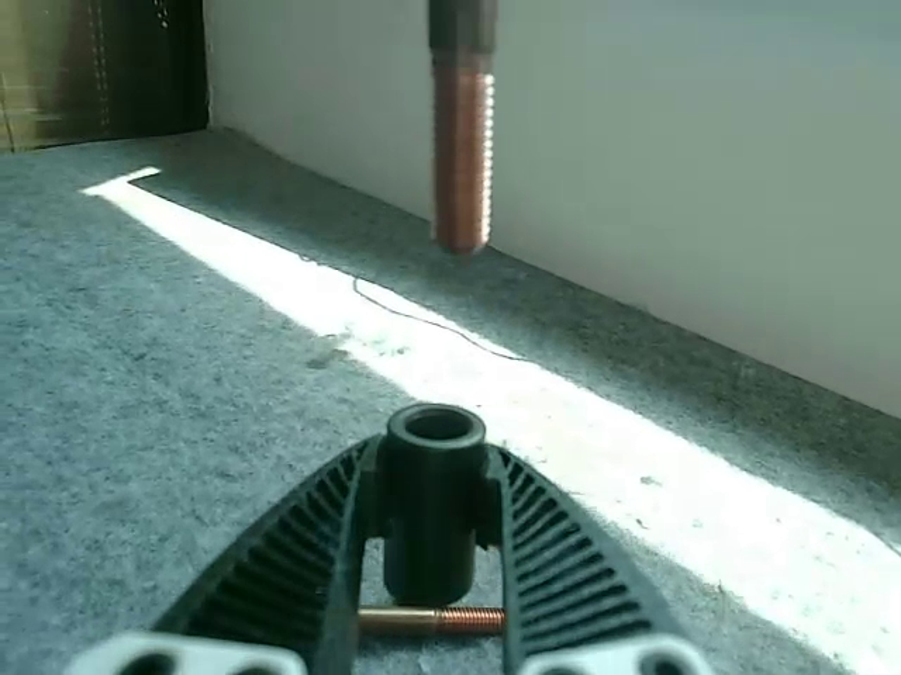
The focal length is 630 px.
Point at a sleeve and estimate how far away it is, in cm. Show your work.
Position in the image: (434, 485)
Opposite edges: (432, 404), (432, 606)
Apparent span = 606 - 404 = 202 px
Actual span: about 3.9 cm
Distance from the camera = focal length * actual span / apparent span = 630 * 3.9 / 202 = 12.2 cm
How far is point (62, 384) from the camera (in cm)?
31.9
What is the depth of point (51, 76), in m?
0.602
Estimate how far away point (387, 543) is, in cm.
12.4
